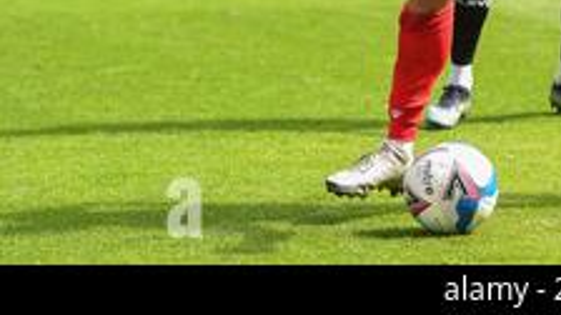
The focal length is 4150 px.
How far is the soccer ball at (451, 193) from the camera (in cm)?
1338.3
